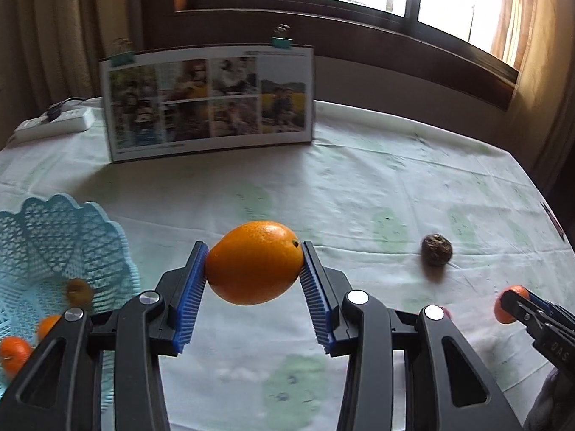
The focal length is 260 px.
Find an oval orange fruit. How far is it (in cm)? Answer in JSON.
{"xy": [257, 260], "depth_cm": 10.2}
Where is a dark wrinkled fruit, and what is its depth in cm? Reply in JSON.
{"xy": [436, 249], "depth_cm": 21.0}
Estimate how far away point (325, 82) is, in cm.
67.8
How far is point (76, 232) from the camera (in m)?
0.195
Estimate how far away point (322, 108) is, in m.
0.435
